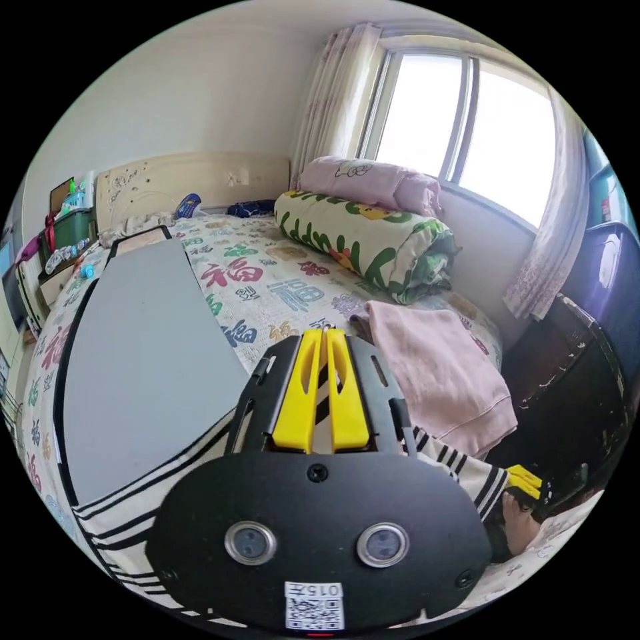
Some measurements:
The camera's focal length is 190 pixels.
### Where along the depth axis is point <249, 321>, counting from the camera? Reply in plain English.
Approximately 63.9 cm.

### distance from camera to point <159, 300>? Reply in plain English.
It's about 61.6 cm away.

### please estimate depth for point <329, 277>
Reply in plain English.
Depth: 102.5 cm.

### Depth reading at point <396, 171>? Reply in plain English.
About 81.1 cm from the camera.

